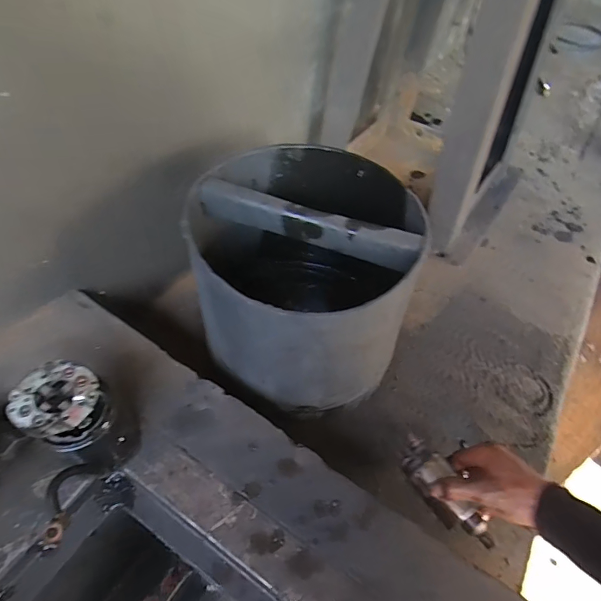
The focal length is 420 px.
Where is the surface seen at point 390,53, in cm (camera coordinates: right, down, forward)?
(22.3, -61.1, 104.2)

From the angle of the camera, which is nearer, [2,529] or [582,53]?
[2,529]

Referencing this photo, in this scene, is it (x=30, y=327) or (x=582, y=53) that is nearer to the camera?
(x=30, y=327)

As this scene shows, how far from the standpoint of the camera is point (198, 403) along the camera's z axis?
50.8cm

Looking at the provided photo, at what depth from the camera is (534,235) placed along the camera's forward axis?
94.9cm

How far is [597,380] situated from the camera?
1125 millimetres

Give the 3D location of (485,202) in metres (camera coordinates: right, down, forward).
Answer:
(0.429, -0.227, 0.977)

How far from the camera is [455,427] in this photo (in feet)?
2.100

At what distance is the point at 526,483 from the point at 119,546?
1.748 ft

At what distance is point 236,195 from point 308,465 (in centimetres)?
33.1

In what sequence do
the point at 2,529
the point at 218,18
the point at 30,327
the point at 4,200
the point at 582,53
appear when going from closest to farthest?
the point at 2,529 → the point at 4,200 → the point at 30,327 → the point at 218,18 → the point at 582,53

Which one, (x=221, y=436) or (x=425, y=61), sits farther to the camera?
(x=425, y=61)

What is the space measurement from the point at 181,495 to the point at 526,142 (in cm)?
125.3

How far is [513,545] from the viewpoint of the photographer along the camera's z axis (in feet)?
1.755

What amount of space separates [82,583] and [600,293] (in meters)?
1.265

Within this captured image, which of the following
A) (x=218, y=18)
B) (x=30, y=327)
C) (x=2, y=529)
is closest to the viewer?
(x=2, y=529)

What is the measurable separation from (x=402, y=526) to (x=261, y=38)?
0.797m

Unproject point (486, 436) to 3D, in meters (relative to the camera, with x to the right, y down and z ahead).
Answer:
(0.278, 0.203, 0.629)

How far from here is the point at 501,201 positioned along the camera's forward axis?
101.9 centimetres

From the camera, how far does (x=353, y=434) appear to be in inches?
24.16

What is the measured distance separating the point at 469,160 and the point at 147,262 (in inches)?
23.04

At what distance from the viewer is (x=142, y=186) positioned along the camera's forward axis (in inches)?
24.55

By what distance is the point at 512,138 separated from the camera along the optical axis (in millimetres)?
968
